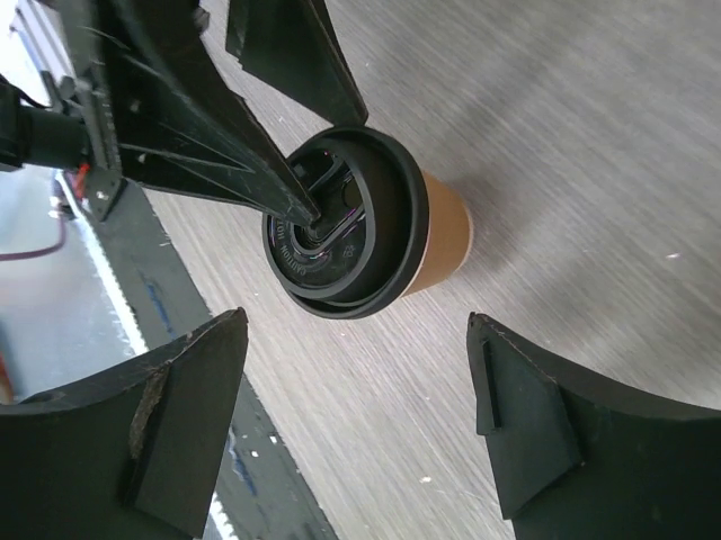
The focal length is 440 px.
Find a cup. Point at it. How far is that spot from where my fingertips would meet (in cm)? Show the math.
Where the fingertips would meet: pixel (353, 322), depth ≈ 14.9 cm
Cup: pixel (391, 235), depth ≈ 17.8 cm
Ahead = object depth - fingertip depth = 17.8 - 14.9 = 2.9 cm
Right of the fingertips ≈ 1.5 cm
Down from the fingertips ≈ -3.2 cm
Straight-line distance = √(ahead² + right² + down²) = √(2.9² + 1.5² + (-3.2)²) = 4.6 cm
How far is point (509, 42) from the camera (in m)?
0.250
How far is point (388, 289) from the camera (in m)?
0.183
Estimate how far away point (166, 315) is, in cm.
44.1
